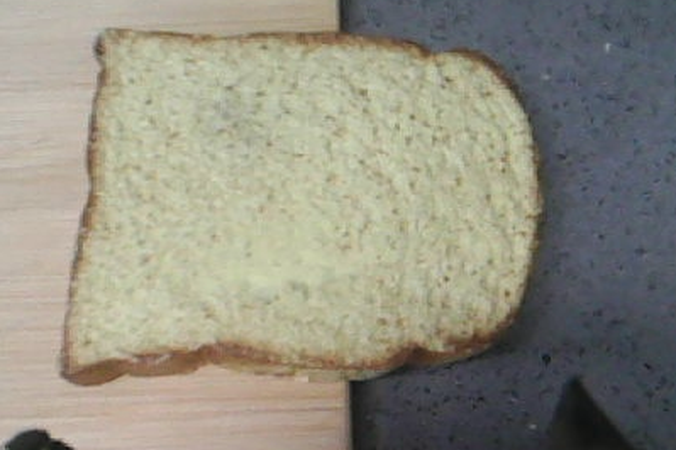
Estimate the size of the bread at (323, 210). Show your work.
True span ≈ 13.8 cm
Opposite edges: (88, 206), (538, 214)
Span in the image = sqrt((538 - 88)^2 + (214 - 206)^2) = 450 px
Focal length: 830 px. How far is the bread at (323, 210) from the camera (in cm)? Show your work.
Depth = focal length * true span / span in the image = 830 * 13.8 / 450 = 25.5 cm
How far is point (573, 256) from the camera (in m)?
0.279
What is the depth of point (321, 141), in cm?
26.2
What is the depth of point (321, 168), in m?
0.259
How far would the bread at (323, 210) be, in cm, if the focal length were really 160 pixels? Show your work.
Depth = focal length * true span / span in the image = 160 * 13.8 / 450 = 4.9 cm
